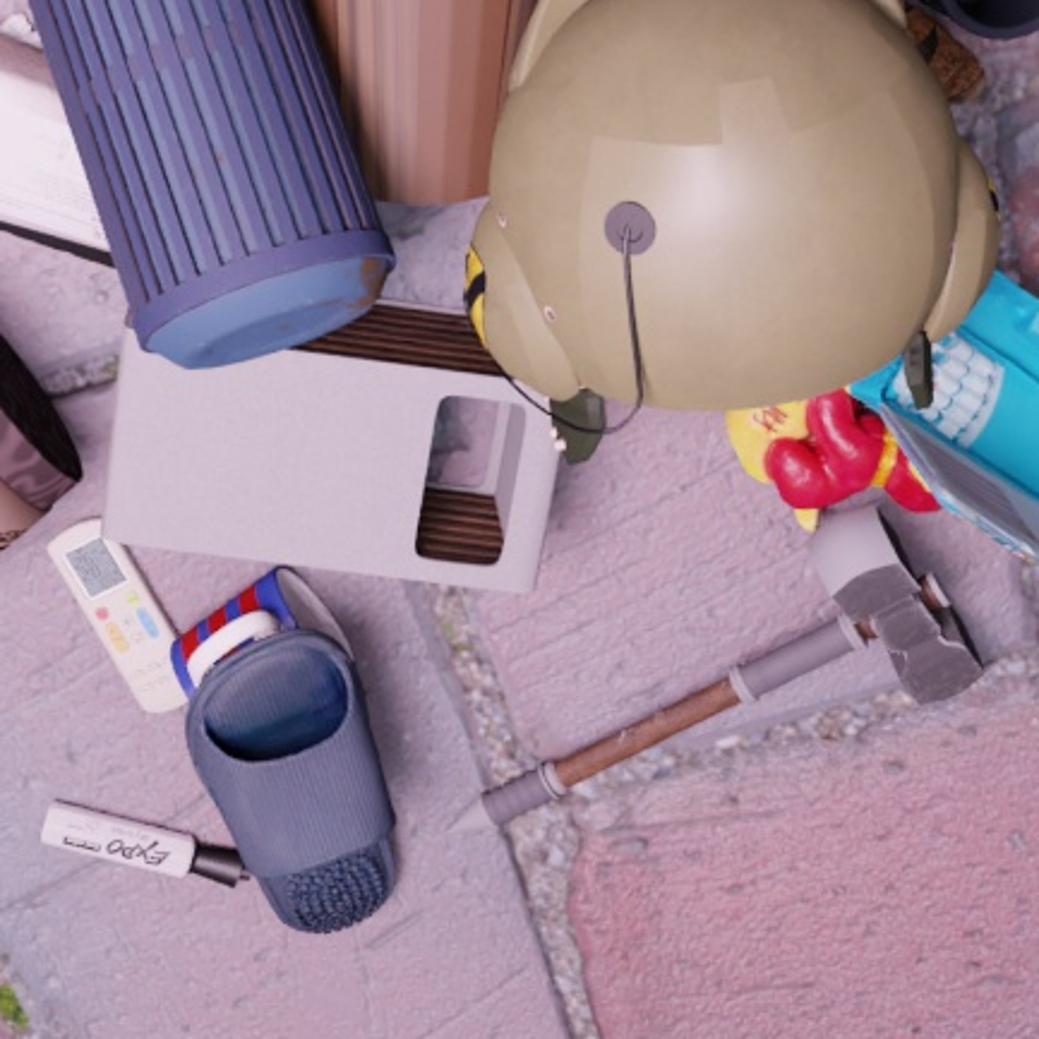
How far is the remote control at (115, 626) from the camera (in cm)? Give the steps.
Edges: (71, 526), (181, 707)
Physical size across the view ≈ 12.1 cm
Size in pixels = sqrt((181 - 71)^2 + (707 - 526)^2) = 212 px
Focal length ≈ 2200 px
Depth = focal length * physical size / size in pixels = 2200 * 12.1 / 212 = 125.6 cm
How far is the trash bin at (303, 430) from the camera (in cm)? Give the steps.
Edges: (115, 410), (561, 462)
Physical size across the view ≈ 23.8 cm
Size in pixels = sqrt((561 - 115)^2 + (462 - 410)^2) = 449 px
Depth = focal length * physical size / size in pixels = 2200 * 23.8 / 449 = 116.6 cm
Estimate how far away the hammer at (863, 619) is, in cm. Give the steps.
Edges: (460, 819), (983, 669)
Physical size across the view ≈ 31.1 cm
Size in pixels = sqrt((983 - 460)^2 + (819 - 669)^2) = 544 px
Depth = focal length * physical size / size in pixels = 2200 * 31.1 / 544 = 125.8 cm
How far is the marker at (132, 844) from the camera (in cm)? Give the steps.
Edges: (43, 820), (246, 872)
Physical size across the view ≈ 12.4 cm
Size in pixels = sqrt((246 - 43)^2 + (872 - 820)^2) = 210 px
Depth = focal length * physical size / size in pixels = 2200 * 12.4 / 210 = 129.9 cm
